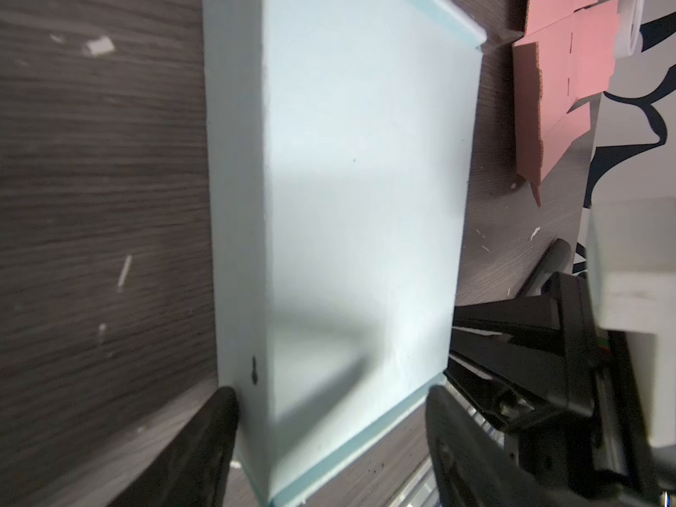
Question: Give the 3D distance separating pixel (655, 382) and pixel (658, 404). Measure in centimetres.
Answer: around 1.3cm

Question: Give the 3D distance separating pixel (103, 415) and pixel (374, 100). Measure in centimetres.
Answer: around 12.3cm

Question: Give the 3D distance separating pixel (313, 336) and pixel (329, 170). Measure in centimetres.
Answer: around 4.5cm

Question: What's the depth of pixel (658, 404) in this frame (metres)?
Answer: around 0.110m

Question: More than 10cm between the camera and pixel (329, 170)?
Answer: no

